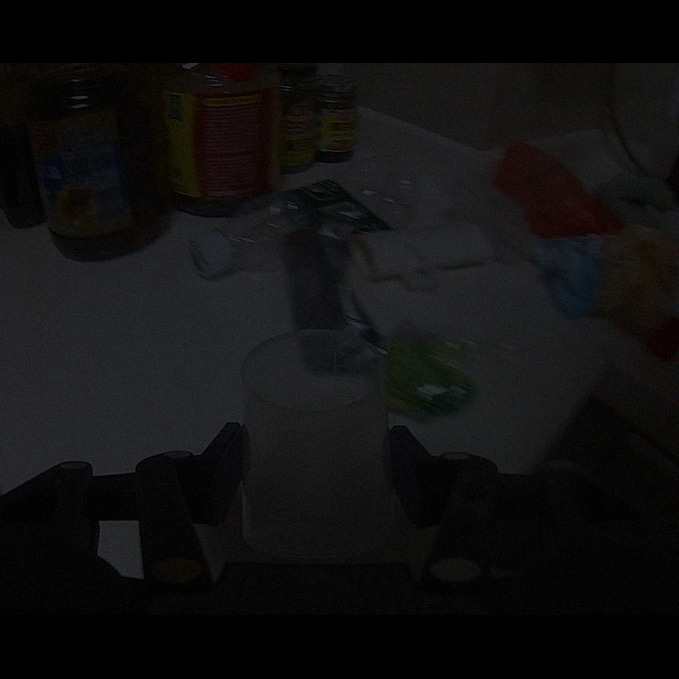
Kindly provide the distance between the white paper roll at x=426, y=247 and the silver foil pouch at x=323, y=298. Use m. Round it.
Around 0.11 m
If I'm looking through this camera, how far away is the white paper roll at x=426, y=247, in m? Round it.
Around 0.36 m
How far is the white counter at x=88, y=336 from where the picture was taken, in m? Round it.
Around 0.29 m
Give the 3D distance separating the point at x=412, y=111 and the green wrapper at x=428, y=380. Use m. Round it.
Around 0.39 m
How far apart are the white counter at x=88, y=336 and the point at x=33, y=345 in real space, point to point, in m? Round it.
Around 0.04 m
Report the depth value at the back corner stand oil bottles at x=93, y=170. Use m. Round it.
Around 0.30 m
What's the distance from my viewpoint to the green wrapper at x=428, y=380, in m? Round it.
Around 0.25 m
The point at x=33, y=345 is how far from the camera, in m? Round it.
Around 0.28 m
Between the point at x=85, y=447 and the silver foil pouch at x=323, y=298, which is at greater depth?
The silver foil pouch at x=323, y=298
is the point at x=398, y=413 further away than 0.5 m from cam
No
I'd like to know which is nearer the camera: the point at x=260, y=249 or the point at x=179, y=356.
The point at x=179, y=356
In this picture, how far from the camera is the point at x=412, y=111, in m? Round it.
Around 0.51 m
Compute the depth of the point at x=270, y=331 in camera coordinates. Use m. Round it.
Around 0.31 m
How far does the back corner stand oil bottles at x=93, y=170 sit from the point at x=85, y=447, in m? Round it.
Around 0.20 m
